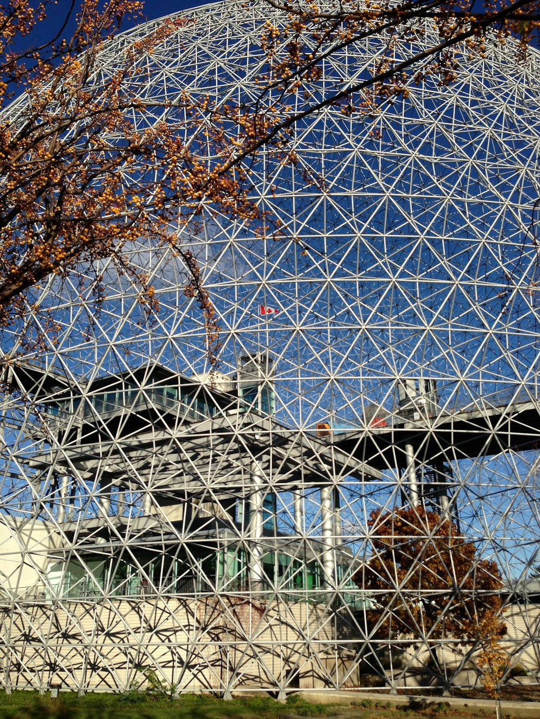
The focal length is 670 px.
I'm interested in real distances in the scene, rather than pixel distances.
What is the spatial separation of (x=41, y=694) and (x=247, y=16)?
25.9 m

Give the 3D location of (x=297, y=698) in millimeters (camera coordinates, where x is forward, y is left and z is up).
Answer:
(17266, -704, -8768)

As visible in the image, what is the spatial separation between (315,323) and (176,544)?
840 centimetres

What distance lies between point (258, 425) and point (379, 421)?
350cm

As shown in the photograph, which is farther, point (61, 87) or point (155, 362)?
point (155, 362)

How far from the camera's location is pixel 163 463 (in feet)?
70.6

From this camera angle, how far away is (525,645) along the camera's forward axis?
17484mm

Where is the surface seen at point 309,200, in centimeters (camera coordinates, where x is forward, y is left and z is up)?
(2314, -137, 549)

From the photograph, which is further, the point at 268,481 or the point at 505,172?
the point at 505,172

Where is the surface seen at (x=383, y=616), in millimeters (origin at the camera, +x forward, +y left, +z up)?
(17328, -2945, -6674)

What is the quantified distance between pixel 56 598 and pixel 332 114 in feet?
59.6

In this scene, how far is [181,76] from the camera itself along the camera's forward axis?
2509cm

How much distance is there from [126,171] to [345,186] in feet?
48.6

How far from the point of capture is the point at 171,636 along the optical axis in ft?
63.3

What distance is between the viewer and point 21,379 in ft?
87.8

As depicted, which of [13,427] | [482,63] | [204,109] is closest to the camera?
[204,109]

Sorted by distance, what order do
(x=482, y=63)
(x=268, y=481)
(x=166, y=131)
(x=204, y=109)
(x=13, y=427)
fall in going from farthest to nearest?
1. (x=482, y=63)
2. (x=13, y=427)
3. (x=268, y=481)
4. (x=166, y=131)
5. (x=204, y=109)

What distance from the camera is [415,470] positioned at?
20266 mm

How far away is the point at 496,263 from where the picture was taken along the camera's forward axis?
2319 centimetres

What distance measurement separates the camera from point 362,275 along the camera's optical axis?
66.5 feet

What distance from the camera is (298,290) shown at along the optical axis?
23.5 metres

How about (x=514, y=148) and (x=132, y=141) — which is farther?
(x=514, y=148)

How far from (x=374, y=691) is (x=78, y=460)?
39.2 ft
